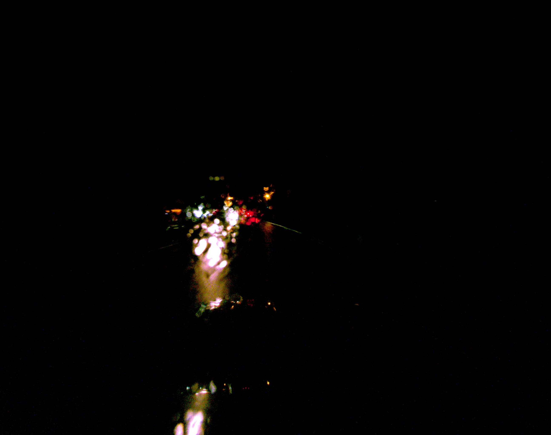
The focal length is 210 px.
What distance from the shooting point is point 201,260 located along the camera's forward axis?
7.30 meters

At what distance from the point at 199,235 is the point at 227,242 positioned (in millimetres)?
2762

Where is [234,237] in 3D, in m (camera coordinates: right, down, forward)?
(-3.62, 1.67, 16.55)

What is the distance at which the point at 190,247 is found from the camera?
10.5m

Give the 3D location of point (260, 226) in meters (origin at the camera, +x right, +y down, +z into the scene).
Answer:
(-6.51, 3.59, 71.36)

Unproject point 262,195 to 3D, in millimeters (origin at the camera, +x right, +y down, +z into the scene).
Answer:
(-5878, -7208, 71205)

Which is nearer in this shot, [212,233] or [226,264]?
[226,264]

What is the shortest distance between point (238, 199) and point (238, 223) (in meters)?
40.4

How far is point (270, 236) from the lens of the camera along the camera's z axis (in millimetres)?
15790

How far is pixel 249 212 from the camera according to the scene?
71062mm

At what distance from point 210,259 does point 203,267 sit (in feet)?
3.60

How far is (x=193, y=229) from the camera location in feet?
87.0

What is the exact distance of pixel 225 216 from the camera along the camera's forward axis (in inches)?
651

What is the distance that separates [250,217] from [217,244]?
55046 mm

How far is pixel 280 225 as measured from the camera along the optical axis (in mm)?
30059

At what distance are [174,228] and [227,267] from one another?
22977mm

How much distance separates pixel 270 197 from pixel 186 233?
1824 inches

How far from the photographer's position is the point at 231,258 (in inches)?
298

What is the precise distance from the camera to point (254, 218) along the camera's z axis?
234 feet
